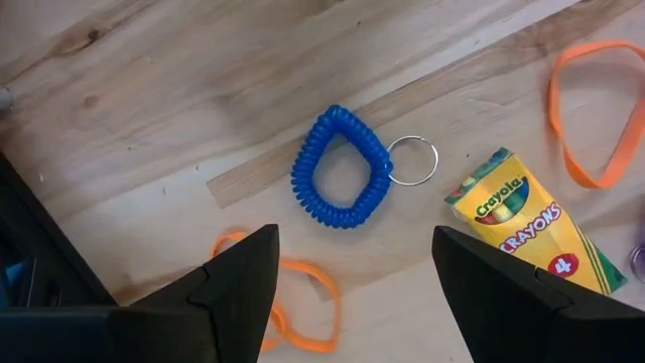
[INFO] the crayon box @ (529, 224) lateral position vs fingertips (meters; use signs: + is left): -0.084
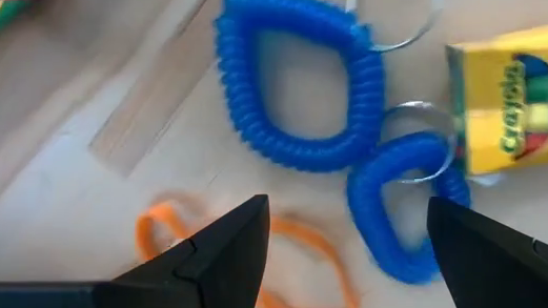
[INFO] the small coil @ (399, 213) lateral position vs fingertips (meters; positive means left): -0.021
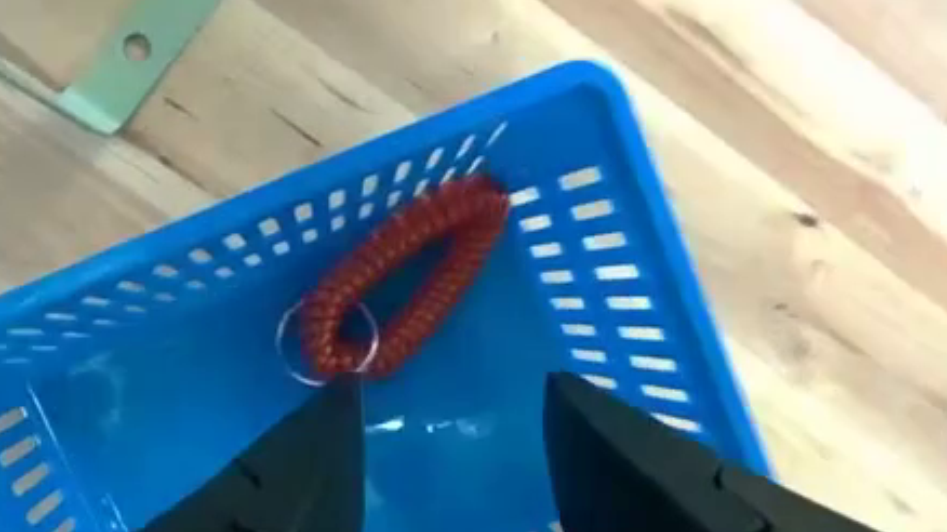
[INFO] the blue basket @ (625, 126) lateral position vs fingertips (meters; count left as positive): -0.030
